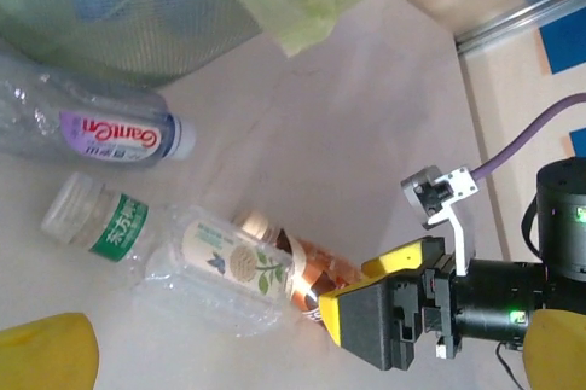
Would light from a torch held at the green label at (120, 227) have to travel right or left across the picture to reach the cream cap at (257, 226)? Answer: Right.
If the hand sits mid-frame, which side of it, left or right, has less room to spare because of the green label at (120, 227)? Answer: Left.
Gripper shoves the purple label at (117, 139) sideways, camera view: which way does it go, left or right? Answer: Left.
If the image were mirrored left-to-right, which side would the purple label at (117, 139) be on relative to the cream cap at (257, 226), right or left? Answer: Right.
